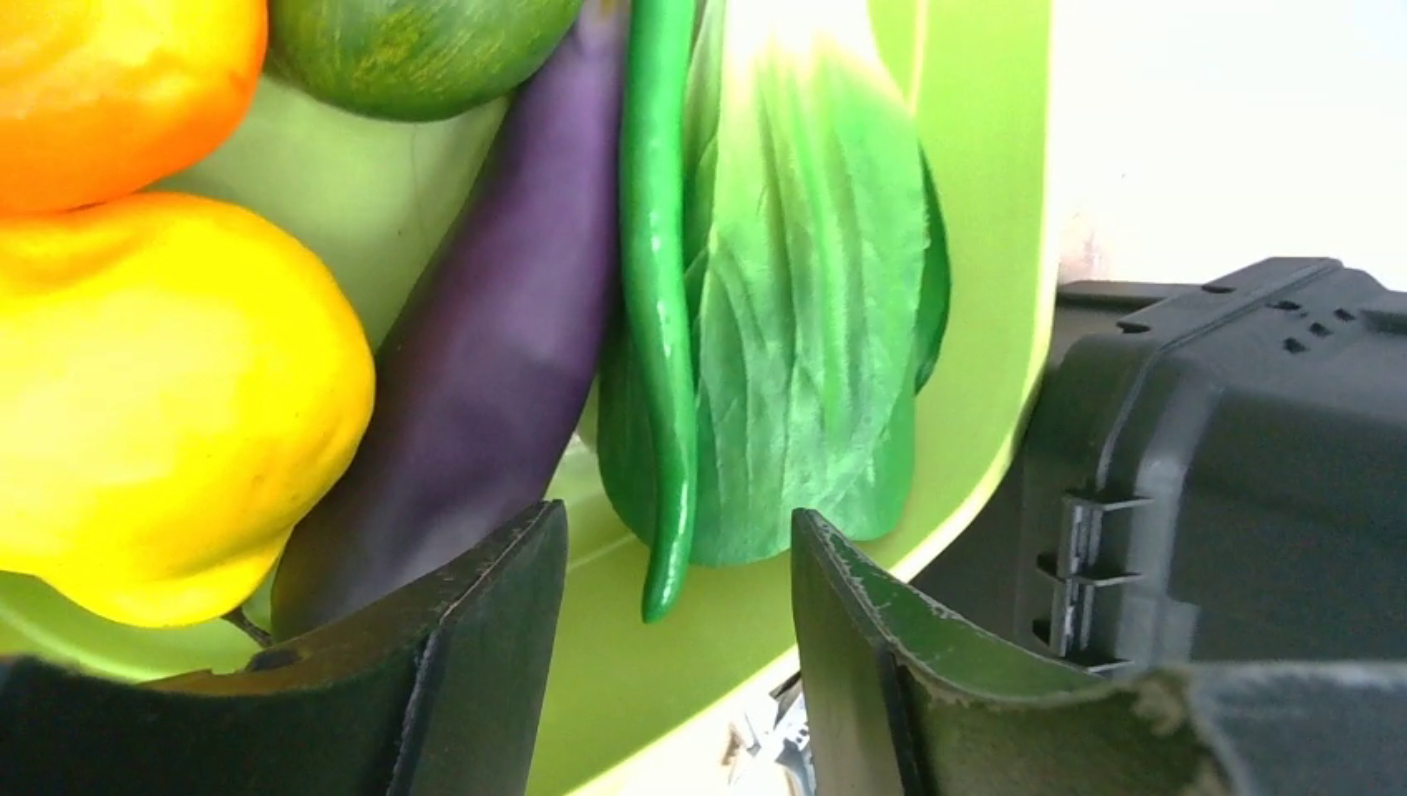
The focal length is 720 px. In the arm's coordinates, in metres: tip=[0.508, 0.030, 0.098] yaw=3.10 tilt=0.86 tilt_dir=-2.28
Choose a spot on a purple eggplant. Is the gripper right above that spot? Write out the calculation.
Purple eggplant: pixel (481, 365)
Where the gripper would land: (645, 502)
Gap right in the image ≈ -0.025 m
Gap up in the image ≈ 0.029 m
Image right, in the arm's axes = (cos(yaw), sin(yaw)) = (cos(3.10), sin(3.10)) = (-0.999, 0.042)
Image up, in the arm's axes = (-sin(yaw), cos(yaw)) = (-0.042, -0.999)
Move = gap right × image right + gap up × image up = -0.025 × (-0.999, 0.042) + 0.029 × (-0.042, -0.999) = (0.024, -0.030) m
Goal = tip + move = (0.508, 0.030) + (0.024, -0.030) = (0.532, 0.000) m
Length of the move = √(0.024² + (-0.030)²) = 0.038 m
Lined up (within 0.02 m)? 0.038 ≥ 0.02, so no
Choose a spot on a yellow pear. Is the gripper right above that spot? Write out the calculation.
Yellow pear: pixel (151, 398)
Where the gripper would land: (645, 502)
Gap right in the image ≈ -0.083 m
Gap up in the image ≈ 0.032 m
Image right, in the arm's axes = (cos(yaw), sin(yaw)) = (cos(3.10), sin(3.10)) = (-0.999, 0.042)
Image up, in the arm's axes = (-sin(yaw), cos(yaw)) = (-0.042, -0.999)
Move = gap right × image right + gap up × image up = -0.083 × (-0.999, 0.042) + 0.032 × (-0.042, -0.999) = (0.082, -0.035) m
Goal = tip + move = (0.508, 0.030) + (0.082, -0.035) = (0.590, -0.005) m
Length of the move = √(0.082² + (-0.035)²) = 0.089 m
Lined up (within 0.02 m)? 0.089 ≥ 0.02, so no
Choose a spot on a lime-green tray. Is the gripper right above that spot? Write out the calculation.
Lime-green tray: pixel (996, 249)
Where the gripper would land: (645, 502)
Gap right in the image ≈ 0.128 m
Gap up in the image ≈ 0.056 m
Image right, in the arm's axes = (cos(yaw), sin(yaw)) = (cos(3.10), sin(3.10)) = (-0.999, 0.042)
Image up, in the arm's axes = (-sin(yaw), cos(yaw)) = (-0.042, -0.999)
Move = gap right × image right + gap up × image up = 0.128 × (-0.999, 0.042) + 0.056 × (-0.042, -0.999) = (-0.130, -0.051) m
Goal = tip + move = (0.508, 0.030) + (-0.130, -0.051) = (0.378, -0.021) m
Length of the move = √((-0.130)² + (-0.051)²) = 0.140 m
Lined up (within 0.02 m)? 0.140 ≥ 0.02, so no
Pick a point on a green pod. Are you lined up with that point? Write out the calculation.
Green pod: pixel (656, 299)
Where the gripper would land: (645, 502)
Gap right in the image ≈ 0.013 m
Gap up in the image ≈ 0.043 m
Image right, in the arm's axes = (cos(yaw), sin(yaw)) = (cos(3.10), sin(3.10)) = (-0.999, 0.042)
Image up, in the arm's axes = (-sin(yaw), cos(yaw)) = (-0.042, -0.999)
Move = gap right × image right + gap up × image up = 0.013 × (-0.999, 0.042) + 0.043 × (-0.042, -0.999) = (-0.015, -0.042) m
Goal = tip + move = (0.508, 0.030) + (-0.015, -0.042) = (0.493, -0.012) m
Length of the move = √((-0.015)² + (-0.042)²) = 0.045 m
Lined up (within 0.02 m)? 0.045 ≥ 0.02, so no
